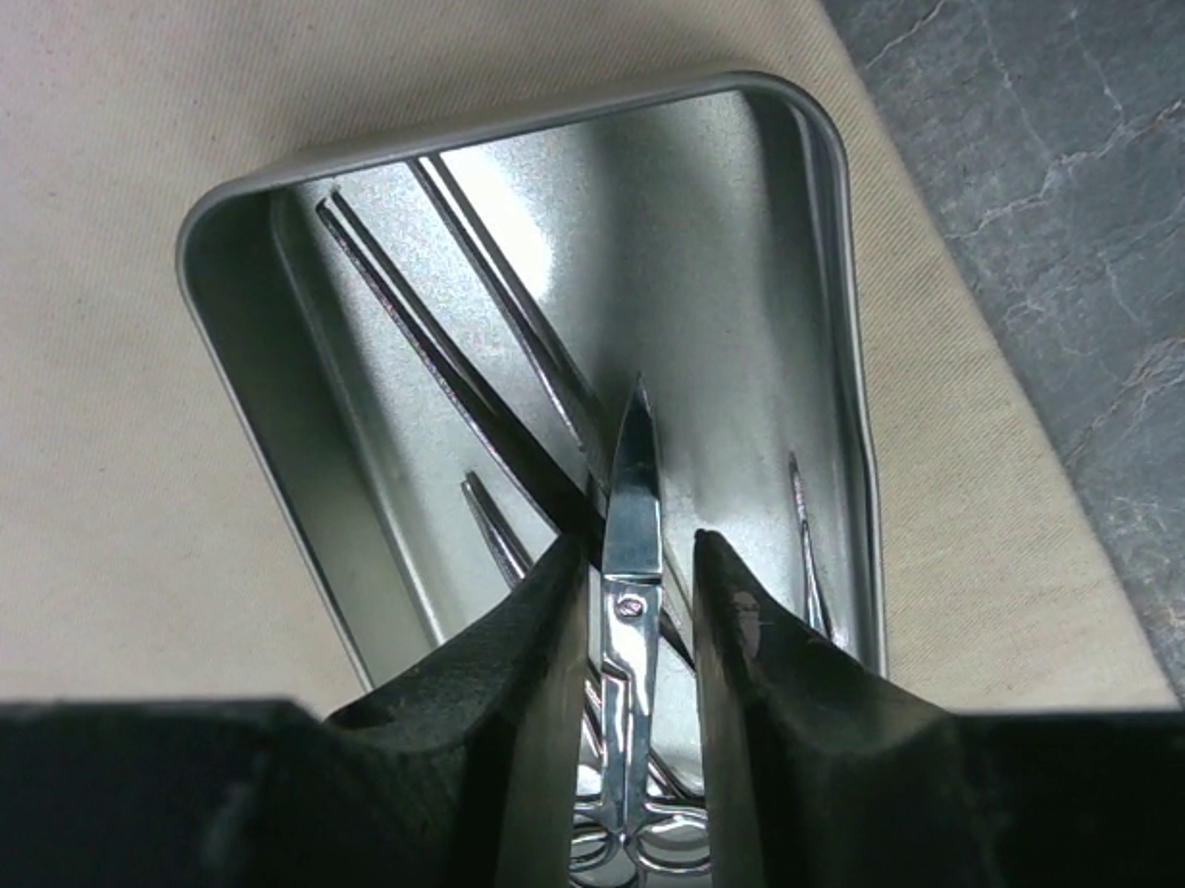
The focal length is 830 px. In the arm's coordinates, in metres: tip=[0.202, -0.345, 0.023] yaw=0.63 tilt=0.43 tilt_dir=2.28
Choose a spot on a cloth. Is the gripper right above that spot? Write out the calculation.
Cloth: at (62, 560)
Where the gripper would land: (641, 521)
Error right in the picture: about -0.116 m
Error up in the picture: about -0.010 m
Picture right, in the arm's axes = (cos(yaw), sin(yaw)) = (cos(0.63), sin(0.63)) = (0.808, 0.589)
Picture up, in the arm's axes = (-sin(yaw), cos(yaw)) = (-0.589, 0.808)
Move = error right * picture right + error up * picture up = -0.116 * (0.808, 0.589) + (-0.010) * (-0.589, 0.808) = (-0.088, -0.076) m
Goal = tip + move = (0.202, -0.345) + (-0.088, -0.076) = (0.114, -0.421) m
Length of the move = sqrt((-0.088)^2 + (-0.076)^2) = 0.116 m
Lined up (within 0.02 m)? 0.116 >= 0.02, so no
